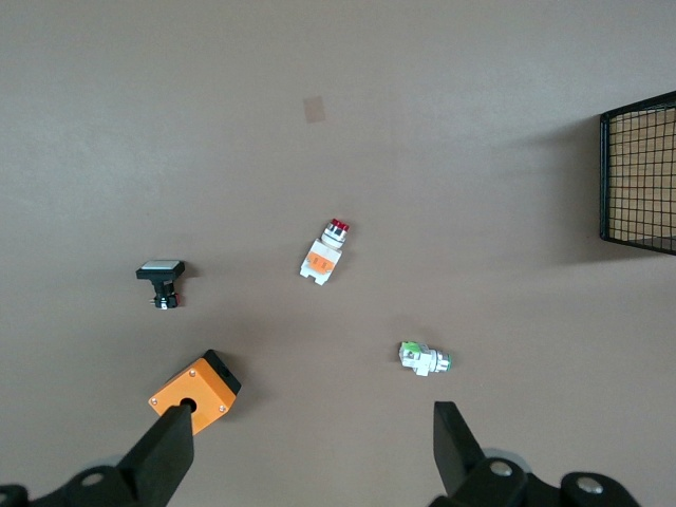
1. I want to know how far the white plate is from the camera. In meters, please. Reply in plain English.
I don't see a white plate.
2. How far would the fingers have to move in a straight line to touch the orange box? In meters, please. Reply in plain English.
The distance from the fingertips to the orange box is 0.395m.
